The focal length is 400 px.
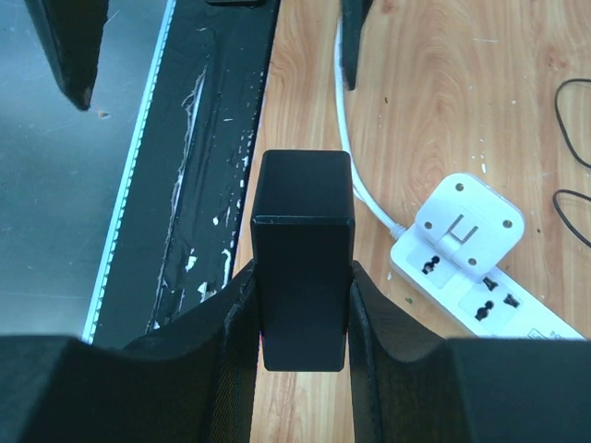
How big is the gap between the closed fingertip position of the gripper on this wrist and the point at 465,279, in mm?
184

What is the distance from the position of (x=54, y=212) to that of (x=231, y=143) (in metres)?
0.19

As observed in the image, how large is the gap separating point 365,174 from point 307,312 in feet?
0.81

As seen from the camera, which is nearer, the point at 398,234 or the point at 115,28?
the point at 398,234

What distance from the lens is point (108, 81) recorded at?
17.53 inches

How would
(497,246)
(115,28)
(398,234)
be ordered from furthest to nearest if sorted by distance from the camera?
(115,28), (398,234), (497,246)

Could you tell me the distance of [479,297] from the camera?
0.28 metres

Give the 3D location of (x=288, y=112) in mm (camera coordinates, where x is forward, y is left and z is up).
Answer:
(391, 6, 107)

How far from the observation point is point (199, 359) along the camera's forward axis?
71 mm

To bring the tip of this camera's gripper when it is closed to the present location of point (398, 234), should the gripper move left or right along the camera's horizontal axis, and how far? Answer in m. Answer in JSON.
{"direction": "right", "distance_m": 0.080}

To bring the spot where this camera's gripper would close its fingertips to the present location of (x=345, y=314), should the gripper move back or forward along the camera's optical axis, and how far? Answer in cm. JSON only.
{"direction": "back", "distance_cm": 2.0}

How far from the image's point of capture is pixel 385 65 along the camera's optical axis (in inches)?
15.03

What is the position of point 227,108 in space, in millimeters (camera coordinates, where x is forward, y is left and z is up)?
(406, 68, 114)

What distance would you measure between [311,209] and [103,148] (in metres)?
0.38

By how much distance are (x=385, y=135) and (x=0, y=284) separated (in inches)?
15.71

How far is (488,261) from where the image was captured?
26.6 cm

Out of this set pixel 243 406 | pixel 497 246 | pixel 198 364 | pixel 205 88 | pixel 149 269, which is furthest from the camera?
pixel 205 88

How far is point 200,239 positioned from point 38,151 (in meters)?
0.22

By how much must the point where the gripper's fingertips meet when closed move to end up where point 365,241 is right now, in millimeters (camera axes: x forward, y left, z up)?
(191, -56, 2)

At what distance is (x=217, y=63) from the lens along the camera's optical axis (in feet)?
1.39

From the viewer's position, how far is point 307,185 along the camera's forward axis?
12.3cm

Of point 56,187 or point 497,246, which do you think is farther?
point 56,187

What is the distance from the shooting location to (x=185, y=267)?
1.214ft

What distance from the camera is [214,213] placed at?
0.38 meters

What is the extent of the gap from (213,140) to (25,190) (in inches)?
8.16

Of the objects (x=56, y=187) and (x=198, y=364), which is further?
(x=56, y=187)

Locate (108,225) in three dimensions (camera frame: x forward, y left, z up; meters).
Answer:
(0.397, 0.181, -0.004)
